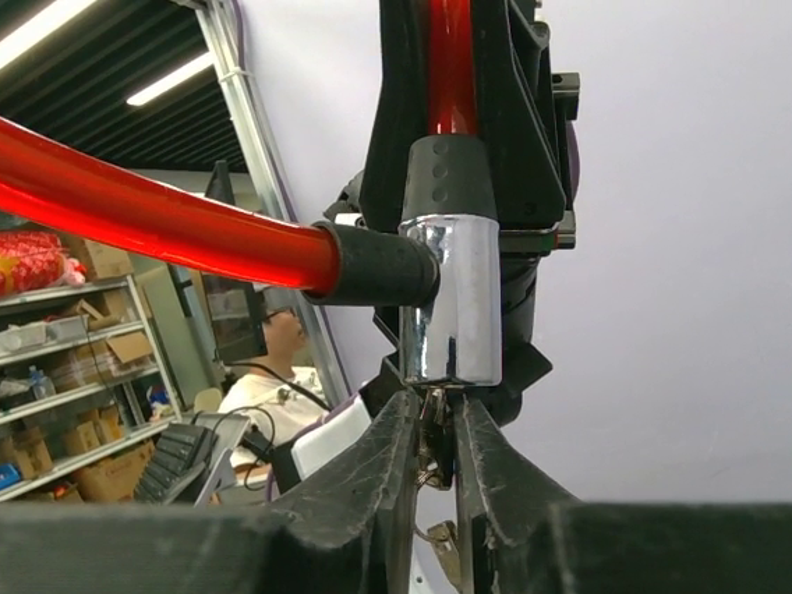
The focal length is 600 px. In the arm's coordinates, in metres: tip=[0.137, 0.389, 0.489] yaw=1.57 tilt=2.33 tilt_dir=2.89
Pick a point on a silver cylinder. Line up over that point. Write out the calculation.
Silver cylinder: pixel (451, 328)
Where the gripper would land: (435, 404)
Offset right in the picture ≈ 0.009 m
Offset up in the picture ≈ -0.015 m (measured in the arm's xy plane; from this camera angle, the point appears above the landing spot)
Picture right, in the arm's axes = (cos(yaw), sin(yaw)) = (cos(1.57), sin(1.57)) = (0.001, 1.000)
Picture up, in the arm's axes = (-sin(yaw), cos(yaw)) = (-1.000, 0.001)
Move = offset right · picture right + offset up · picture up = 0.009 · (0.001, 1.000) + (-0.015) · (-1.000, 0.001) = (0.015, 0.009) m
Goal = tip + move = (0.137, 0.389) + (0.015, 0.009) = (0.152, 0.398) m
Distance to move = √(0.015² + 0.009²) = 0.017 m
Lined up to begin with (within 0.02 m)? 0.017 < 0.02, so yes
